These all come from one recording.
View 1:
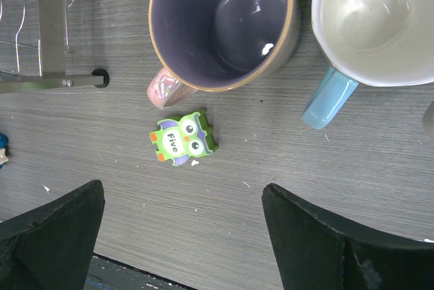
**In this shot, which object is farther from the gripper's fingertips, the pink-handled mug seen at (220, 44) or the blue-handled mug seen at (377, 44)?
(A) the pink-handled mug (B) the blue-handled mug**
B

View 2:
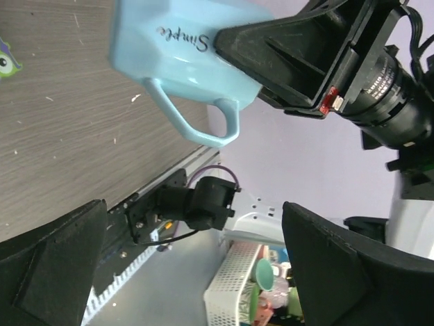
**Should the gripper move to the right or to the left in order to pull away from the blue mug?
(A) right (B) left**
A

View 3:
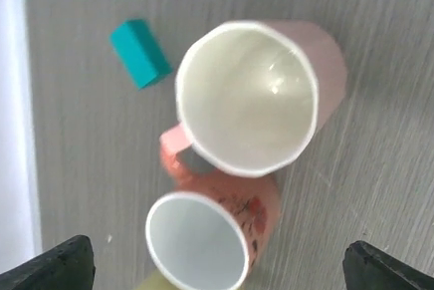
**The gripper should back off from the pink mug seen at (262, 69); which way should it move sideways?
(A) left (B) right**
A

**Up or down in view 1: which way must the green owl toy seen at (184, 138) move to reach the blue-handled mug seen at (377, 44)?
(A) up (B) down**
A

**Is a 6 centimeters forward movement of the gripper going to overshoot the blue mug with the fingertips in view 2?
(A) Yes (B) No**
B

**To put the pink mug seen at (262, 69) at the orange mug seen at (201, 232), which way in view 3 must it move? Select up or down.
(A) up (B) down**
B

